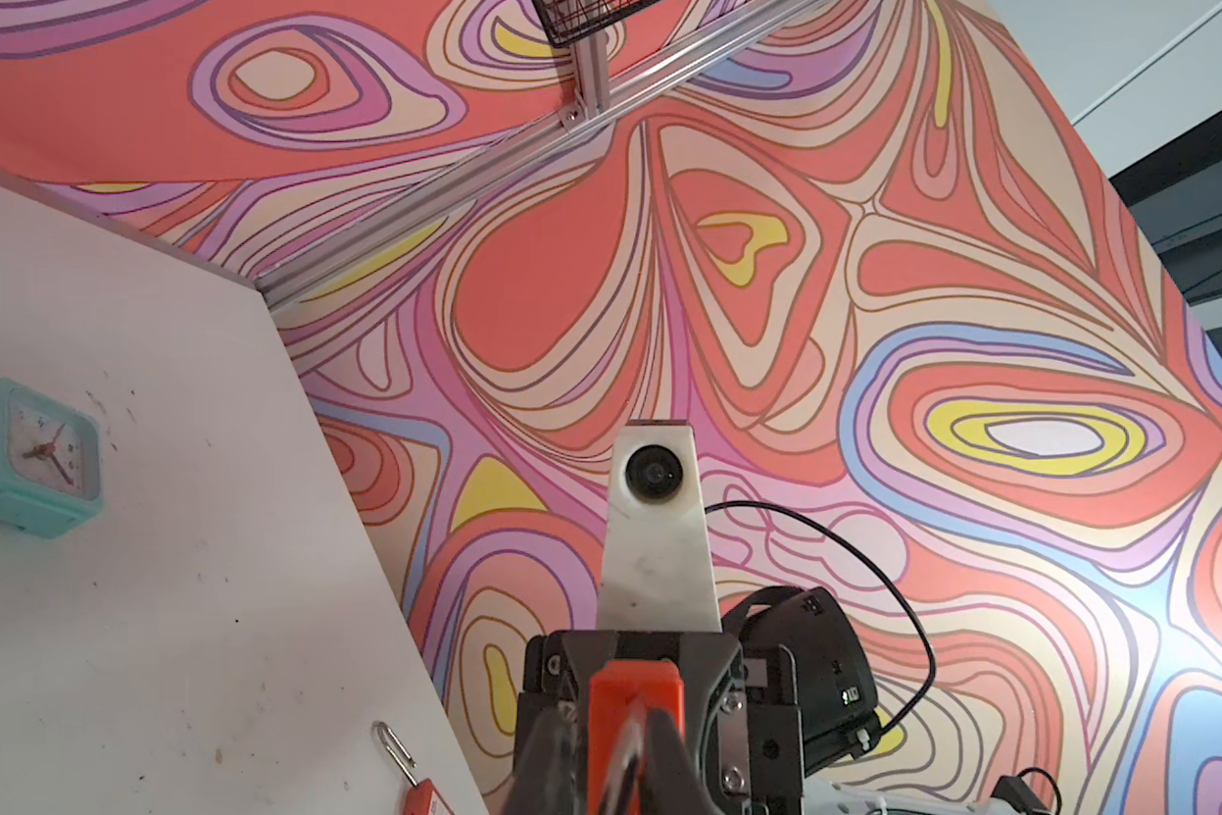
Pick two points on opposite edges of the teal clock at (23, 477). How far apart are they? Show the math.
True size ≈ 6.7 cm
Edges: (21, 527), (29, 390)
Size in the image = √((29 − 21)² + (527 − 390)²) = 137 px
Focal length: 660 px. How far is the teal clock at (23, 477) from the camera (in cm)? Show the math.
Depth = focal length × true size ÷ size in the image = 660 × 6.7 ÷ 137 = 32.3 cm
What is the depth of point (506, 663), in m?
0.760
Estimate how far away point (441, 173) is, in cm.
79.4
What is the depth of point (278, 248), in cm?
75.0
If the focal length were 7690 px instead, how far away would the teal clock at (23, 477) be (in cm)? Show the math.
Depth = focal length × true size ÷ size in the image = 7690 × 6.7 ÷ 137 = 376.1 cm
